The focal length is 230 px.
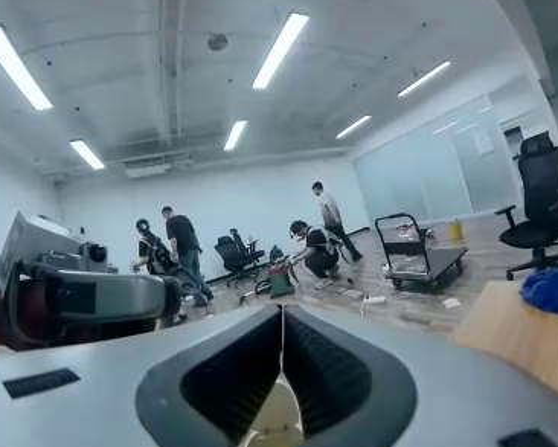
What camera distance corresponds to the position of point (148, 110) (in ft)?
11.294

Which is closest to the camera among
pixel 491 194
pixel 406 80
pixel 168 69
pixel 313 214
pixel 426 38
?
pixel 168 69

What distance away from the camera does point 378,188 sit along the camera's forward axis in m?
6.488

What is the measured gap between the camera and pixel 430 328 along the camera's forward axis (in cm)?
151.8

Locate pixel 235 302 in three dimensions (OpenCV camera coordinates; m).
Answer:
(-0.698, 1.291, 3.664)

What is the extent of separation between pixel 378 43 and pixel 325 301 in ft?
14.642

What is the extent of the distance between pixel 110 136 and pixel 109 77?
1679 mm

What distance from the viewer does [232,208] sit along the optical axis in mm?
5839

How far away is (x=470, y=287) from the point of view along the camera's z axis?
1800 mm

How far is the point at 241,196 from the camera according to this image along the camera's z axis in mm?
5945

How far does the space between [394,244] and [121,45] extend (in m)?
3.929

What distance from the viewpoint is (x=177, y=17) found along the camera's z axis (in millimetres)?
1835

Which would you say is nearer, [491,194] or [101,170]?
[491,194]

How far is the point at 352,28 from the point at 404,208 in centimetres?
462.7

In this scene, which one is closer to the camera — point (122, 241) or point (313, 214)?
point (122, 241)

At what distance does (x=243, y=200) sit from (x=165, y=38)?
165.03 inches

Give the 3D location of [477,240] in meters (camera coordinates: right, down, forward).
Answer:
(2.975, 0.334, 2.845)

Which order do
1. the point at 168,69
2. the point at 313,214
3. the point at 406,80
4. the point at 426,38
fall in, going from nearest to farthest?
the point at 168,69
the point at 426,38
the point at 406,80
the point at 313,214

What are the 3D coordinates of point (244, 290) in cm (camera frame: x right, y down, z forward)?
(-62.9, 124.6, 421.7)

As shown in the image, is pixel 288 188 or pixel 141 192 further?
pixel 288 188

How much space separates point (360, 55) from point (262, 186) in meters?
3.961

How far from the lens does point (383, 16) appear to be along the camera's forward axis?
2.602 meters

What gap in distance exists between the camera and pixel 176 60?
2.544 m
